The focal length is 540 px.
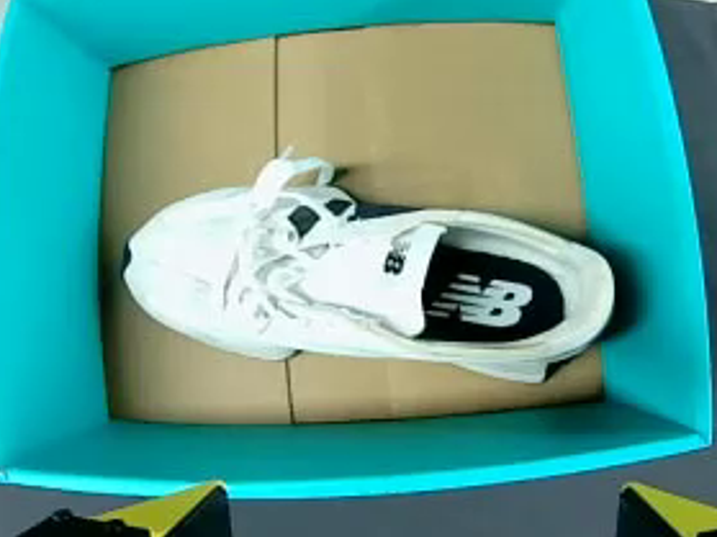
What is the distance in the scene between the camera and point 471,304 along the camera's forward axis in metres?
0.305

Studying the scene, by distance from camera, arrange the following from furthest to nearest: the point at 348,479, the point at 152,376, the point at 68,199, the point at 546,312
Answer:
the point at 152,376 > the point at 68,199 > the point at 546,312 > the point at 348,479

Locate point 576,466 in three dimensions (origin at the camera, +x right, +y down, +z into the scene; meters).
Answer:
(0.091, 0.084, 0.204)

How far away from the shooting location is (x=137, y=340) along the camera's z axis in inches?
14.53

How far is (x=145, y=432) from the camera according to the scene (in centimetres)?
32.7

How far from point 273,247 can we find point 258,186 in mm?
36

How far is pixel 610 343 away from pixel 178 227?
0.277 metres

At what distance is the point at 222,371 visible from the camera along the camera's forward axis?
359 mm

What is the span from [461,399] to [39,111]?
0.340 m

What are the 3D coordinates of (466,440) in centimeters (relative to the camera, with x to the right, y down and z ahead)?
(5.4, 8.9, 26.4)

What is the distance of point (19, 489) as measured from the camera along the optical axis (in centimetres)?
37.6

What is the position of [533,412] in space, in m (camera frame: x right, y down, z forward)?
(0.108, 0.090, 0.316)

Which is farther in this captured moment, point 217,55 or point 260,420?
point 217,55

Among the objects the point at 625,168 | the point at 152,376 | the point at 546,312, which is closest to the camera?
the point at 625,168

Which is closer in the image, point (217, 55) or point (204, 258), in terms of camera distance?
point (204, 258)

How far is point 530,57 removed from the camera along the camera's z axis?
36.0cm

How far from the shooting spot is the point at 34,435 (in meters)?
0.272

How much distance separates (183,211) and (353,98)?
143 mm

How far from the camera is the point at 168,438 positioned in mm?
315

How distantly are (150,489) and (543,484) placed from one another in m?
0.255

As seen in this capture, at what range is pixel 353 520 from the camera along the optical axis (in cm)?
34.6

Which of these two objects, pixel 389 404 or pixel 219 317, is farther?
pixel 389 404

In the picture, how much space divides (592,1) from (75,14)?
0.336 m
